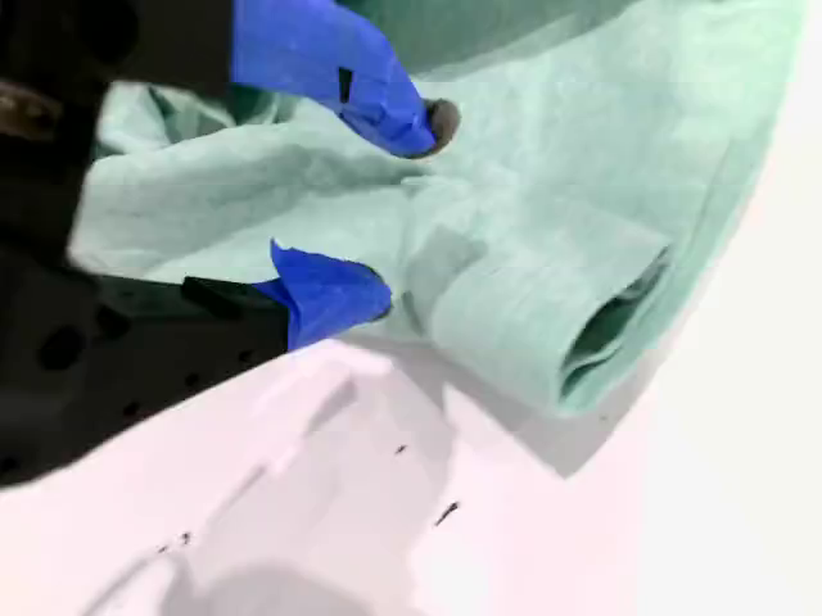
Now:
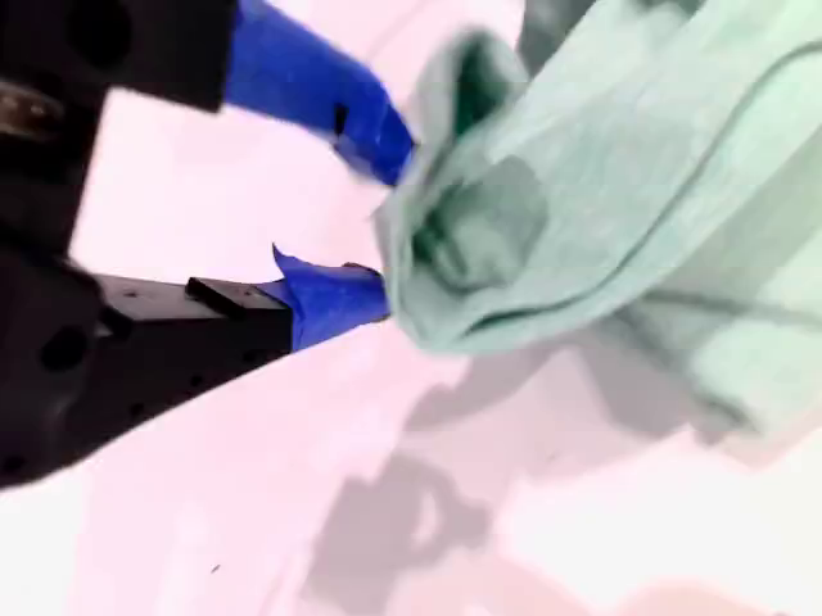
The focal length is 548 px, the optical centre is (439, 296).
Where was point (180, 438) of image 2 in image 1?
out of view
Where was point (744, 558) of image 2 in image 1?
[244, 473]
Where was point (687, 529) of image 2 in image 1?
[212, 462]
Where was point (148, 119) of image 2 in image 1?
out of view
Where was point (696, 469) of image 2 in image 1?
[225, 414]
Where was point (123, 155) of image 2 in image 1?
out of view
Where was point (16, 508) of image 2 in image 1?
out of view
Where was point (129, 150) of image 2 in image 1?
out of view
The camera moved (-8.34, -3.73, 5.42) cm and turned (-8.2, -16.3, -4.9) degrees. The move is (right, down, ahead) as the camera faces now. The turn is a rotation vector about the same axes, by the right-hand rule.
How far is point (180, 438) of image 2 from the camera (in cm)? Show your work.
Same point in image 1: out of view, so can't triangulate
Depth by eye ≈ 25.2 cm
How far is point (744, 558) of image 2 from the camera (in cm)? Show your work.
Same point in image 1: (244, 473)
Lens distortion: too large to triangulate
Depth by eye ≈ 13.3 cm
